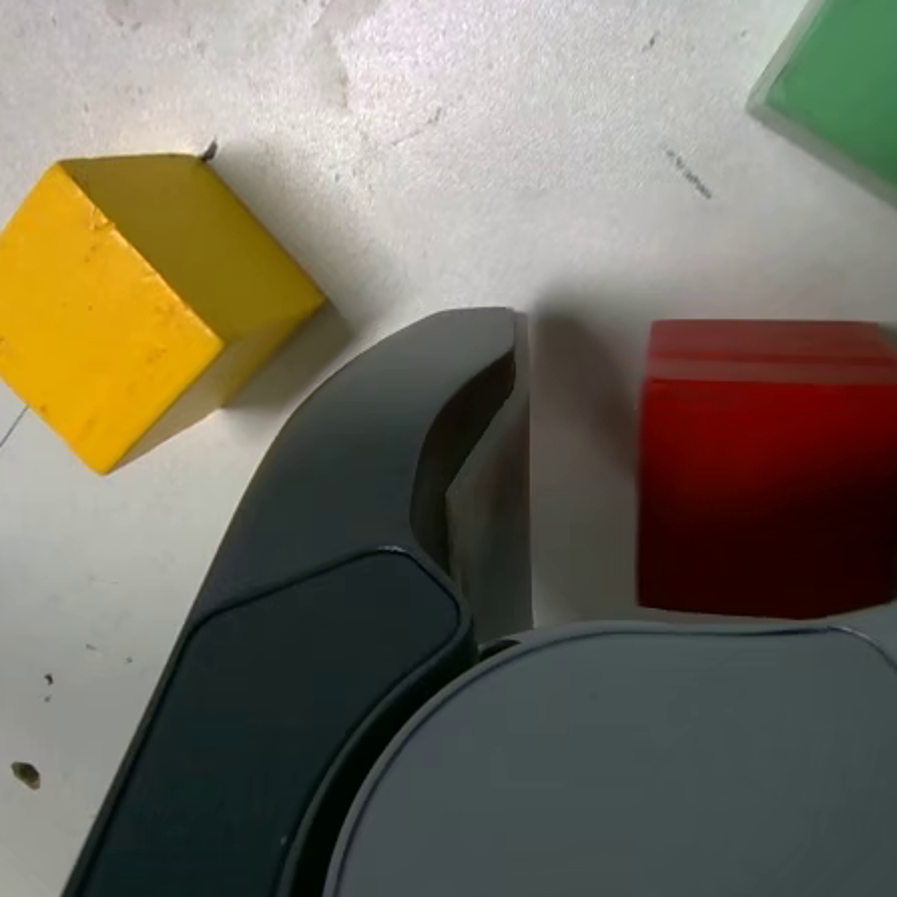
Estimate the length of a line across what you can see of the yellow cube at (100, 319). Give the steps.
Actual span ≈ 5.5 cm
Edge pixels: (22, 398), (230, 192)
Span in the image = √((230 − 22)² + (398 − 192)²) = 293 px
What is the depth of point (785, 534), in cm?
11.1
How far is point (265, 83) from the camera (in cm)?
15.0
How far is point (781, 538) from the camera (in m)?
0.111
